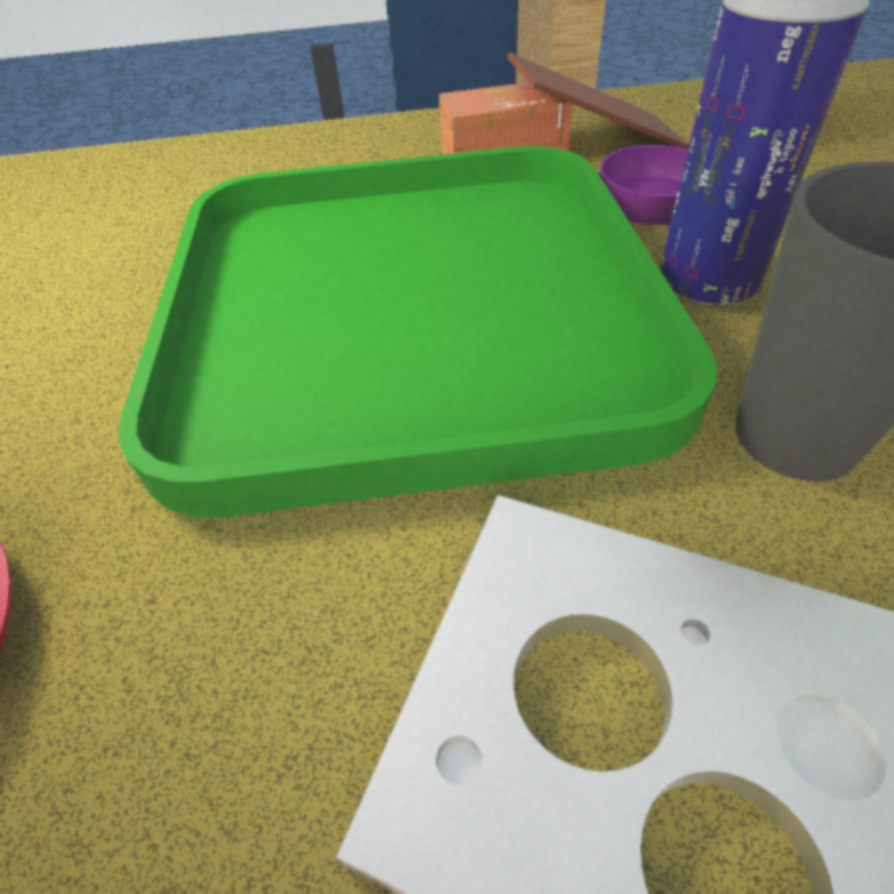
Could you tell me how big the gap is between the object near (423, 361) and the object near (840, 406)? Around 1.2 centimetres.
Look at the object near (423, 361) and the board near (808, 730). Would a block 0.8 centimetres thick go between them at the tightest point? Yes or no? Yes.
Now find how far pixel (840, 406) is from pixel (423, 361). Around 17.5 centimetres.
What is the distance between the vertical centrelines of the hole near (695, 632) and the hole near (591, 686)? Around 3.9 centimetres.
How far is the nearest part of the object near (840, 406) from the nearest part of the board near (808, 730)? Around 5.6 centimetres.
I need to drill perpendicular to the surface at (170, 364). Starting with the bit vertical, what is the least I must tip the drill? Around 88°.
